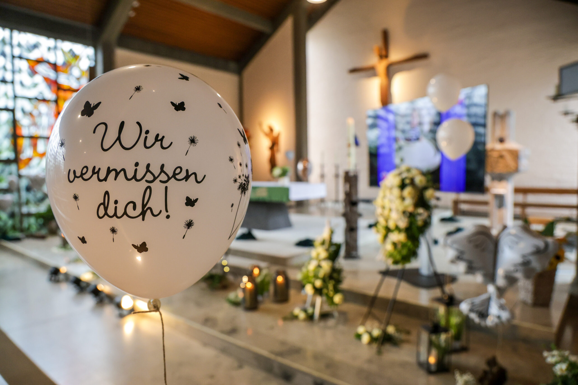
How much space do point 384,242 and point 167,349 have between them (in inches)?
58.5

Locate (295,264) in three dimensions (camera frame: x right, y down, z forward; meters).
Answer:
(0.06, 0.72, 3.60)

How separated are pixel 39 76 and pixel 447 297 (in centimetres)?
806

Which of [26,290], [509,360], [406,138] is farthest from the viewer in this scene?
[406,138]

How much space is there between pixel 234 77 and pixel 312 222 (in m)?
5.77

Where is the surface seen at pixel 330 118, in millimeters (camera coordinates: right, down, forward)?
(999, -1801, 8797)

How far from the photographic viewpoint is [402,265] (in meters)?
2.06

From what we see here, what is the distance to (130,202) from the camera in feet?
2.55

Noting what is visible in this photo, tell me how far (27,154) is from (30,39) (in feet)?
7.07

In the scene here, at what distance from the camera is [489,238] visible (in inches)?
68.0

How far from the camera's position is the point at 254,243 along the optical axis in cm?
418

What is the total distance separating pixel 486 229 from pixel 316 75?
7926mm

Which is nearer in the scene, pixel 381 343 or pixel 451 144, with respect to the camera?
pixel 381 343

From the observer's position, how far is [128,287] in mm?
924

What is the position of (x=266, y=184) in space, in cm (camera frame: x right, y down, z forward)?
(-31, -11, 492)

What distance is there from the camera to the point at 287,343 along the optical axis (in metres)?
2.11

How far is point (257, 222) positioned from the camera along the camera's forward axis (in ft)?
16.6

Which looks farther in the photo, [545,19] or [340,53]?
[340,53]

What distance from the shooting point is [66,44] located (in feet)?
23.9

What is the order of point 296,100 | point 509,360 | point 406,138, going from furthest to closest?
point 296,100, point 406,138, point 509,360

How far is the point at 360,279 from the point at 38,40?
298 inches

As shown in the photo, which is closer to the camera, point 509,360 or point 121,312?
point 509,360

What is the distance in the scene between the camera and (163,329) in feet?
2.68
